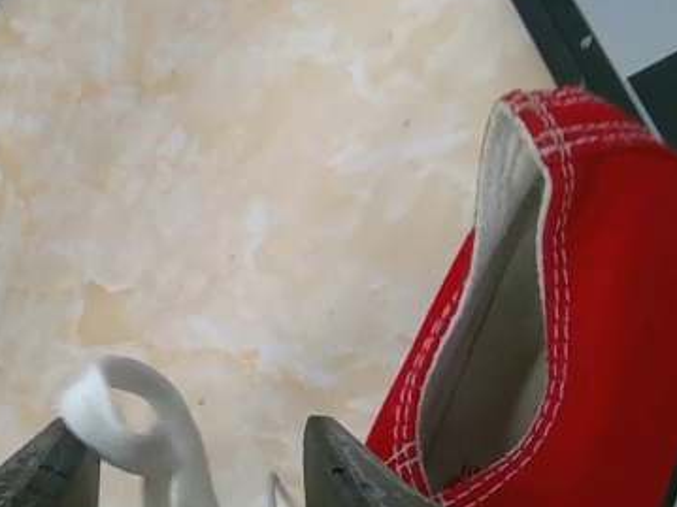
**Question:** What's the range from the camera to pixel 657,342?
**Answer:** 170 millimeters.

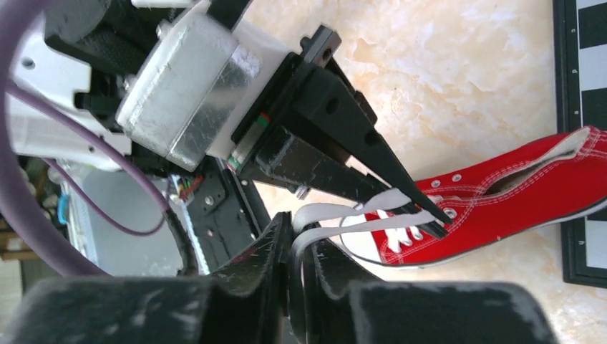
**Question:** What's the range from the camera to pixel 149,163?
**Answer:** 438 millimeters.

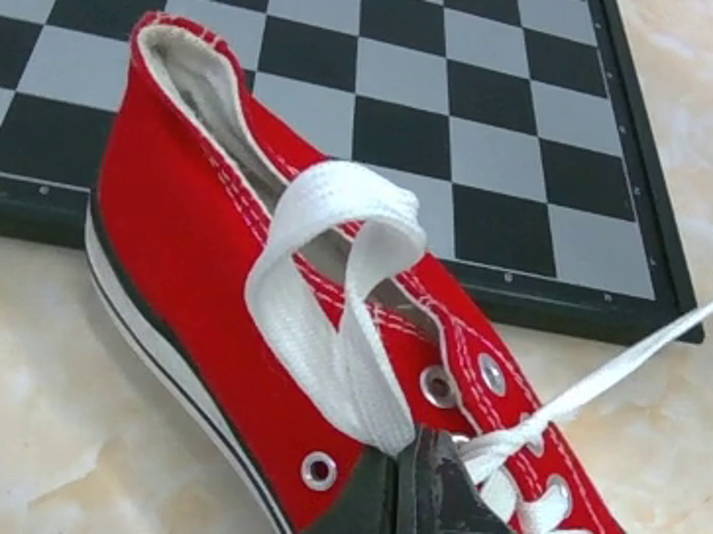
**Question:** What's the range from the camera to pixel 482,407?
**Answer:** 158 millimeters.

